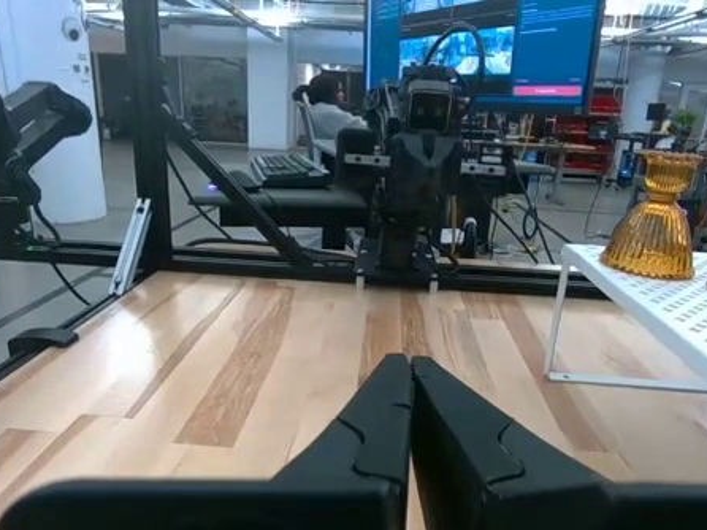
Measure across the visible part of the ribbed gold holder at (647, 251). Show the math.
Actual size ~ 9.6 cm
Edge pixels: (646, 275), (655, 150)
Size in pixels = sqrt((655 - 646)**2 + (275 - 150)**2) = 125 px
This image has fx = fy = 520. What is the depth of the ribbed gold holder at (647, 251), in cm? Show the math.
Distance = focal length * actual size / size in pixels = 520 * 9.6 / 125 = 39.9 cm
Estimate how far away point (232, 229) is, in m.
0.886
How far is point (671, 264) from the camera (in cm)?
38.3
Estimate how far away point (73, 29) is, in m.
3.405
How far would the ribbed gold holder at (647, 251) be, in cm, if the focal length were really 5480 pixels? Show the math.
Distance = focal length * actual size / size in pixels = 5480 * 9.6 / 125 = 420.9 cm
